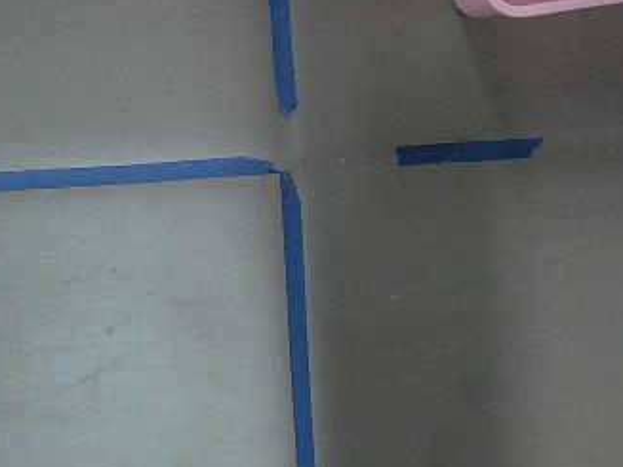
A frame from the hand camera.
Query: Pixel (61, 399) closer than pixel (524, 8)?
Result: No.
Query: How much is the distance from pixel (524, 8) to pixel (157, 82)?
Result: About 19 centimeters.
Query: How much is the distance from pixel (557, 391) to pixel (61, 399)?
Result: About 27 centimeters.
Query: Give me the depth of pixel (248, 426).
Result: About 48 centimeters.
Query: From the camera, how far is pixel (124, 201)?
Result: About 46 centimeters.
